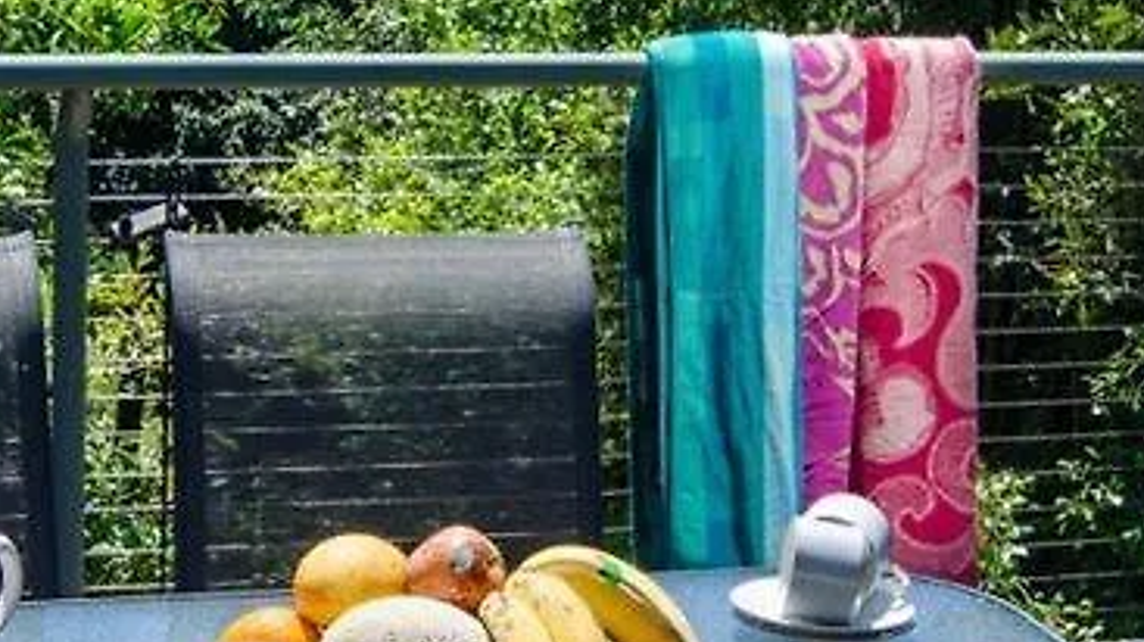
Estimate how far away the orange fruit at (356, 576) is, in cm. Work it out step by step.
Opposite edges: (294, 608), (406, 555)
Real span ≈ 11.1 cm
Span in pixels = √((406 - 294)² + (608 - 555)²) = 124 px
Focal length ≈ 2550 px
Depth = focal length × real span / span in pixels = 2550 × 11.1 / 124 = 228.3 cm
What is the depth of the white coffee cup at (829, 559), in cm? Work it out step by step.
Opposite edges: (835, 492), (835, 627)
Real span ≈ 13.7 cm
Span in pixels = 627 - 492 = 135 px
Depth = focal length × real span / span in pixels = 2550 × 13.7 / 135 = 258.8 cm
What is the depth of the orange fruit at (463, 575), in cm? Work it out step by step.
Opposite edges: (412, 550), (504, 580)
Real span ≈ 8.6 cm
Span in pixels = √((504 - 412)² + (580 - 550)²) = 97 px
Depth = focal length × real span / span in pixels = 2550 × 8.6 / 97 = 226.1 cm
